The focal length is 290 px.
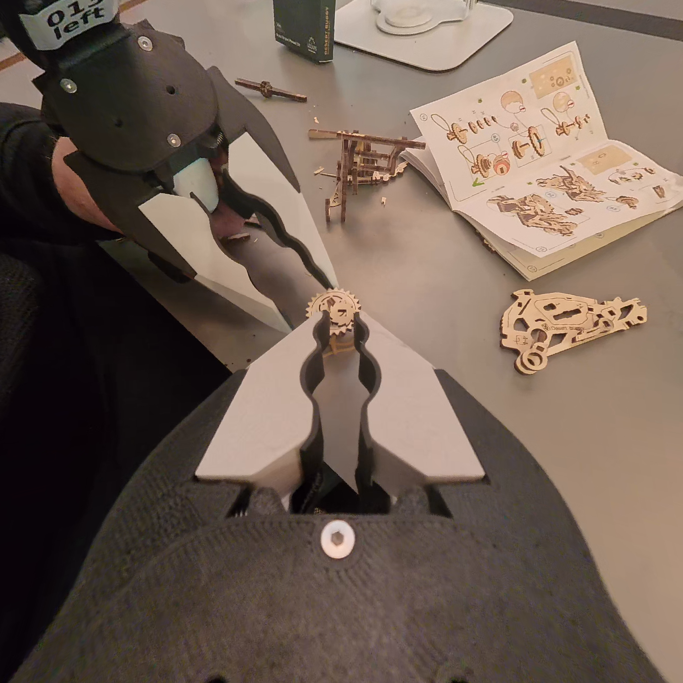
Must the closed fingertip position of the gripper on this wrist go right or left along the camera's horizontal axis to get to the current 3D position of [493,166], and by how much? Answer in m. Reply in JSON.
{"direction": "right", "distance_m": 0.128}

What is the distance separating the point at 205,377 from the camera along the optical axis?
0.694 ft

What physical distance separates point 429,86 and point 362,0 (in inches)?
9.58

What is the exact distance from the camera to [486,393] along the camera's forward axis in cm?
17.7

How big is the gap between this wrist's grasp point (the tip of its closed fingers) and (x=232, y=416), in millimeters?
88

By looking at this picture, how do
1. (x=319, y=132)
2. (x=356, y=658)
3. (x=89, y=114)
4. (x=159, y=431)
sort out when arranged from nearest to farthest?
1. (x=356, y=658)
2. (x=89, y=114)
3. (x=159, y=431)
4. (x=319, y=132)

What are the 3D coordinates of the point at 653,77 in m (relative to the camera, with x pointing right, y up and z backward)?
(0.317, 0.268, -0.291)

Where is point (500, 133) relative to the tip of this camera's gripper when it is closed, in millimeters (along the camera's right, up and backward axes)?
(134, 161, -90)

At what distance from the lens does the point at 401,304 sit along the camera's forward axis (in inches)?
8.22

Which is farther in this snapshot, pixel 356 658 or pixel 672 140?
pixel 672 140

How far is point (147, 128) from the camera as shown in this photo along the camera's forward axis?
0.138 m

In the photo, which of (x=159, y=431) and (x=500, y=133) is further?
(x=500, y=133)

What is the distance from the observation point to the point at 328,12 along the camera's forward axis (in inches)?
12.70

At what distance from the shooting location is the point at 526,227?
20.9 centimetres

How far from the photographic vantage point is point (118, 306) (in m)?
0.239

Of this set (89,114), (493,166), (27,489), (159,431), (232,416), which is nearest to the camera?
(232,416)

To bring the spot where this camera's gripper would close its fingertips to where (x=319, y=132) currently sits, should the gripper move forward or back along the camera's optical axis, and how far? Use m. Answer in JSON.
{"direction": "forward", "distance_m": 0.142}

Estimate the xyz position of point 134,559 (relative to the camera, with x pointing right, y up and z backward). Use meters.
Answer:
(-0.036, -0.038, -0.050)

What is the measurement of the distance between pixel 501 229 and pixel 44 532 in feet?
1.160

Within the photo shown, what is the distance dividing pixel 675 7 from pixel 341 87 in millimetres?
412

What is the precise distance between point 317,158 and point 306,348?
261 millimetres

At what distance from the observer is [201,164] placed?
0.167m

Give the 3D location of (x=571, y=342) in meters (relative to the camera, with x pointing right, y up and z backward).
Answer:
(0.145, 0.000, -0.181)

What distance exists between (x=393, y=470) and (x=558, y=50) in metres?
0.375

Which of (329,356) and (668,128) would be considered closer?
(329,356)

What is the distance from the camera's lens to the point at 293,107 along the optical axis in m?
0.328

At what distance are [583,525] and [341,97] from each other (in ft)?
1.414
